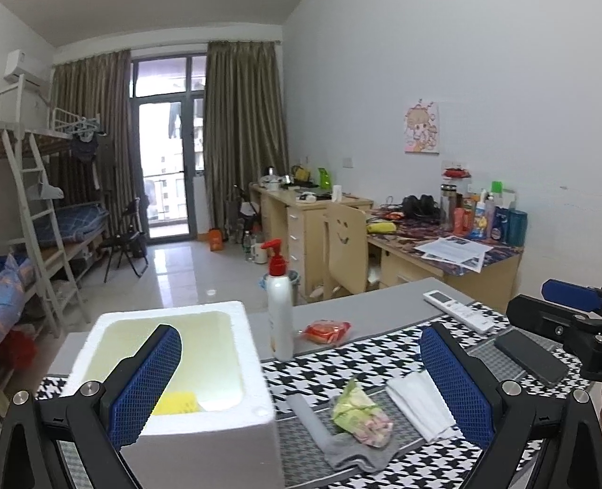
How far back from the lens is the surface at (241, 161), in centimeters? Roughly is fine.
Approximately 370cm.
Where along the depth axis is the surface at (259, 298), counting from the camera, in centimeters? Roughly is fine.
Estimated at 226cm.
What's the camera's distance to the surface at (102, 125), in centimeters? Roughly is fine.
287cm, roughly.
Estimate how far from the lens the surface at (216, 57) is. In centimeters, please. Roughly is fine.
319cm, roughly.
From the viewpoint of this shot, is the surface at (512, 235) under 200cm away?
yes
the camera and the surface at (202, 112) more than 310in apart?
no
